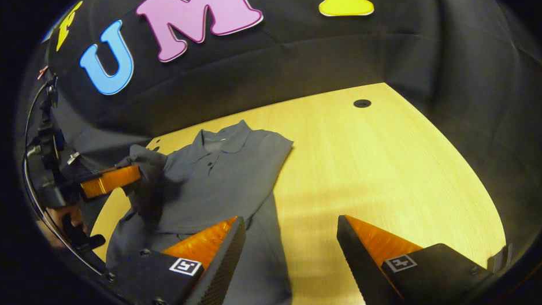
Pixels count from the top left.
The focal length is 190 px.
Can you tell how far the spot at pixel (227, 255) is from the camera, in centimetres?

The depth is 9.7cm.

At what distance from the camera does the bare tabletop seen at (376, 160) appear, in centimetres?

Somewhere near 31.3cm.

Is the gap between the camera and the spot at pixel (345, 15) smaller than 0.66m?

Yes

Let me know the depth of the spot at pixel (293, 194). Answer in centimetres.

Estimated at 32.7cm.

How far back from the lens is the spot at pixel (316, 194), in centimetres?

Close to 30.8cm.

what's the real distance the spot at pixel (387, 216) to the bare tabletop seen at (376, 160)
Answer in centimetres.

It comes to 13.4cm.

